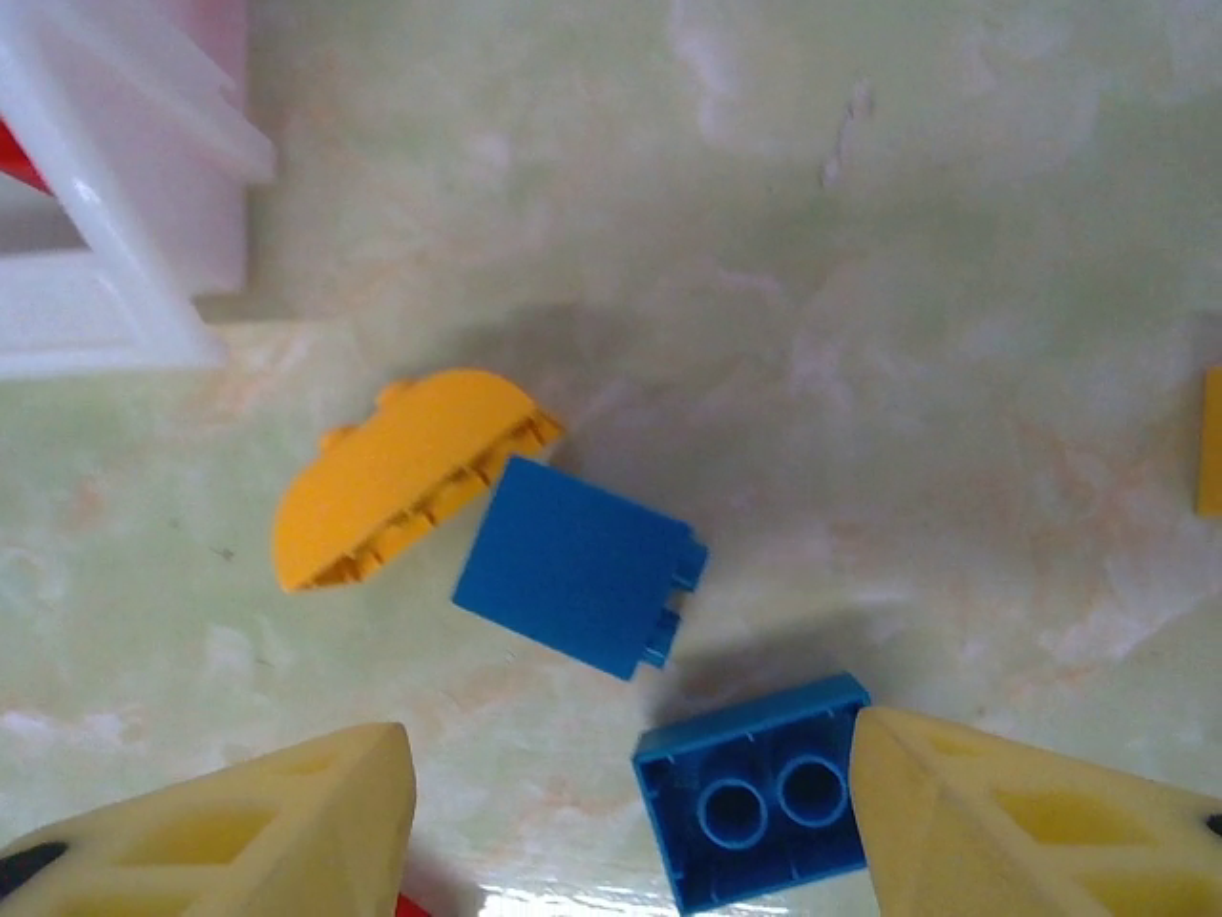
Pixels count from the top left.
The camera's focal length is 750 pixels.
Input: If this photo were mirrored horizontally, which would appear on the left, the curved yellow brick at x=392, y=480 or the upturned blue brick at x=755, y=791?
Output: The upturned blue brick
Input: On which side should I place a label so it sits over the curved yellow brick at x=392, y=480, right or left?
Output: Left
